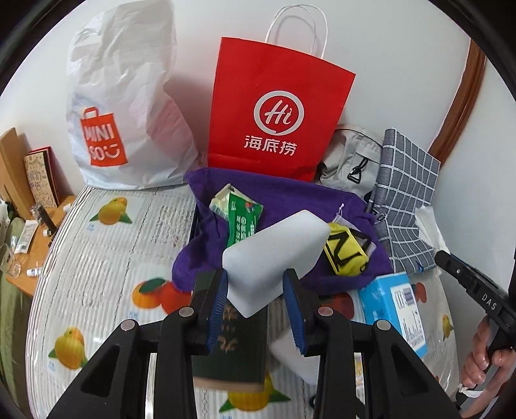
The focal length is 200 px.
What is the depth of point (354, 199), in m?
0.40
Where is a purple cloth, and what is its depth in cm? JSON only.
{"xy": [282, 197], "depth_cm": 38.3}
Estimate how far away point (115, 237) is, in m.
0.26
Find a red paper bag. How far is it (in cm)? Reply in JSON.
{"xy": [278, 103], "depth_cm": 28.1}
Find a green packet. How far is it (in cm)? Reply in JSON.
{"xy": [244, 213], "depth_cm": 29.9}
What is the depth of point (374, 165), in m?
0.37
